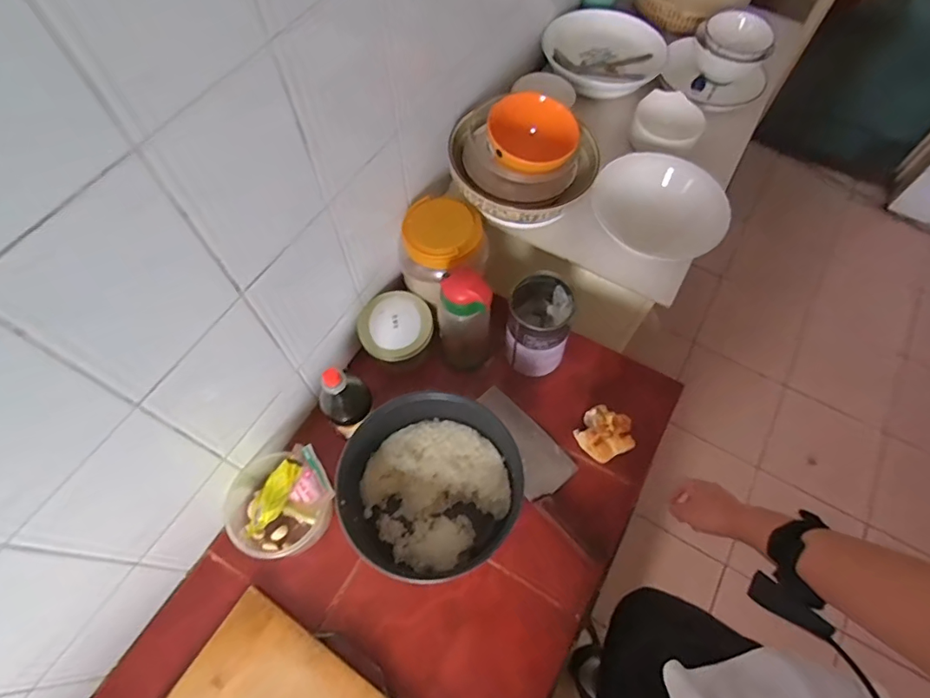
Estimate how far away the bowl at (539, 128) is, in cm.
73.5
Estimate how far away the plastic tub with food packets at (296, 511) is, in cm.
69.9
